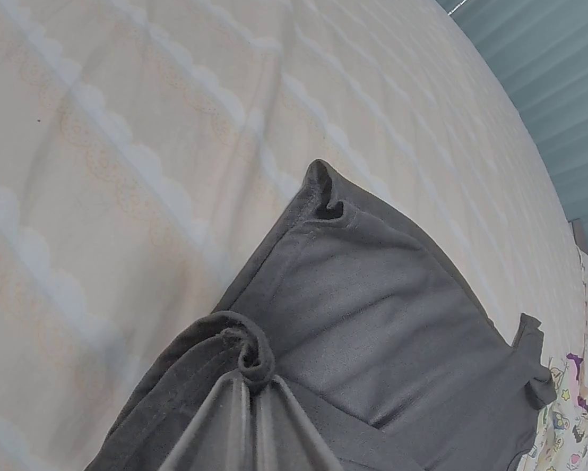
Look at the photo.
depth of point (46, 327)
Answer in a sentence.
From the lens, point (46, 327) is about 0.09 m away.

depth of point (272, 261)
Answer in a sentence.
From the lens, point (272, 261) is about 0.16 m away.

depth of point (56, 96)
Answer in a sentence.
From the lens, point (56, 96) is about 0.12 m away.

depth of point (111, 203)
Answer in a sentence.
From the lens, point (111, 203) is about 0.13 m away.

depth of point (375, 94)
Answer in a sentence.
From the lens, point (375, 94) is about 0.28 m away.

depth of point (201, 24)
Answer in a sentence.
From the lens, point (201, 24) is about 0.19 m away.

